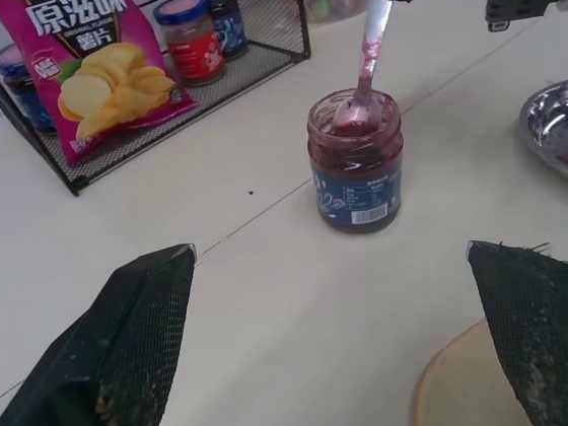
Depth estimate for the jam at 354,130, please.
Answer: Approximately 22.7 centimeters.
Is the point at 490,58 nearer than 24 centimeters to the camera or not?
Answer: no
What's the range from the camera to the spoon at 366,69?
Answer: The depth is 23.0 centimeters.
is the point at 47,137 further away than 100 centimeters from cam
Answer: no
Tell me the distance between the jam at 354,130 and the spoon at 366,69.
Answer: roughly 3.7 centimeters
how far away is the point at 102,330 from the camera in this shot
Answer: Estimated at 6.4 centimeters.
